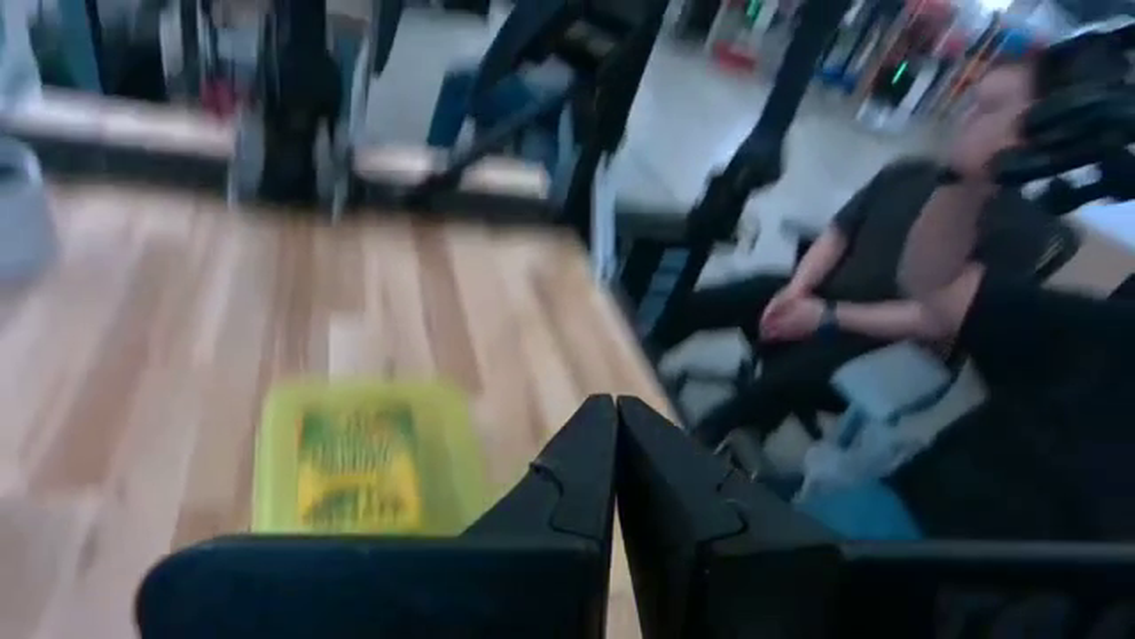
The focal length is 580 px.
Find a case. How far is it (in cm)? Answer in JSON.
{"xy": [364, 457], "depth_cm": 42.3}
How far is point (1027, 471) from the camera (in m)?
0.697
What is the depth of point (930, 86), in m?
3.803
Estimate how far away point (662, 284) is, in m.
0.880
